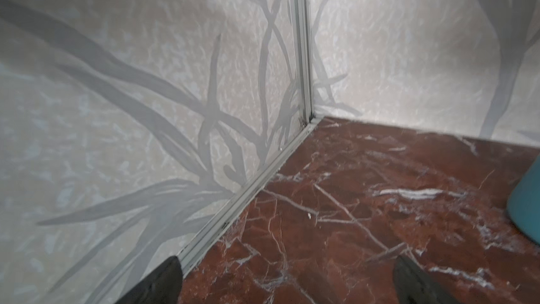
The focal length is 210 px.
Q: How far must I translate sideways so my jaws align with the light blue vase? Measure in inches. Reply in plain English.
A: For the fingers to line up with the light blue vase, the hand should shift 10.8 inches to the right.
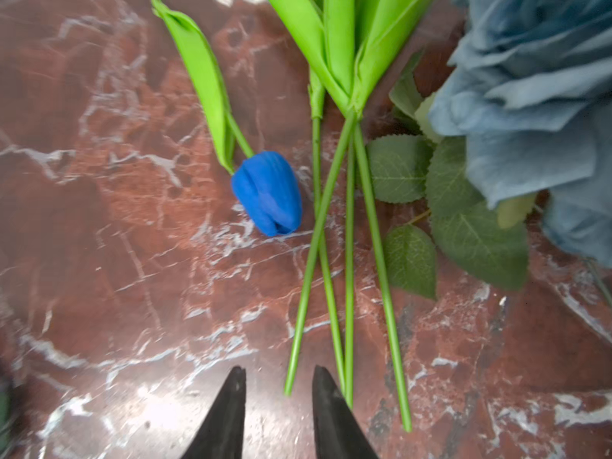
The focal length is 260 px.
Q: How far must I translate sideways so my jaws align with the blue tulip? Measure in inches. Reply in plain English.
A: For the fingers to line up with the blue tulip, the hand should shift 0.3 inches to the left.
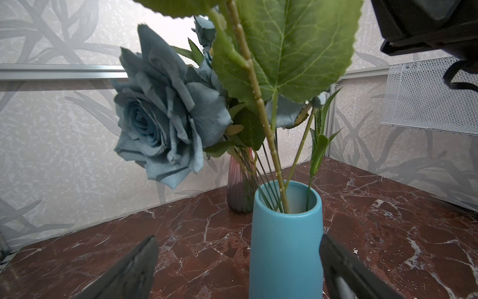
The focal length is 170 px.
Q: How far must I translate sideways so my jaws align with the light blue vase? Measure in inches. Reply in plain English.
A: For the fingers to line up with the light blue vase, the hand should shift 1.8 inches to the right.
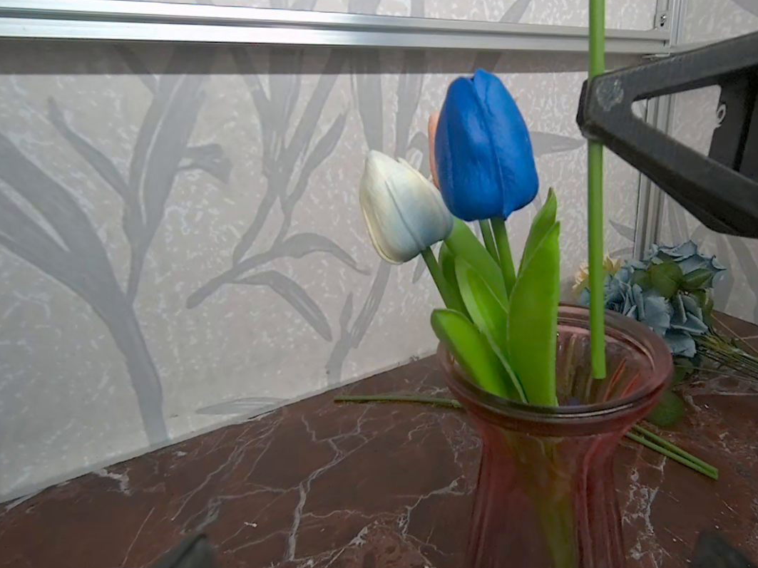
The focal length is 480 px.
Q: How far must I translate sideways so my jaws align with the thin green tulip stem located at 499,229? Measure in inches. Reply in plain English.
A: For the fingers to line up with the thin green tulip stem located at 499,229, the hand should shift 0.6 inches to the right.
